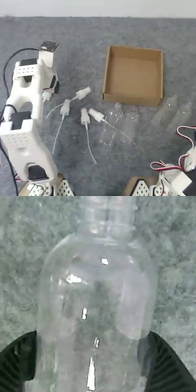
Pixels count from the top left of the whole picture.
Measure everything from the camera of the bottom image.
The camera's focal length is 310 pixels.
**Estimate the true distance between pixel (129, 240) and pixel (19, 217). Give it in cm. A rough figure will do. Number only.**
4

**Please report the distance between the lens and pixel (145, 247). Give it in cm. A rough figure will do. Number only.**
12

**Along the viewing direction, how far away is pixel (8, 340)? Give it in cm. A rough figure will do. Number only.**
13

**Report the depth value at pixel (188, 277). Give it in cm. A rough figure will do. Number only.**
13

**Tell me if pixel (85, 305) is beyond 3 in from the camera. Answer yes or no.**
Yes

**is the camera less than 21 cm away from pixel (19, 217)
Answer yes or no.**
Yes

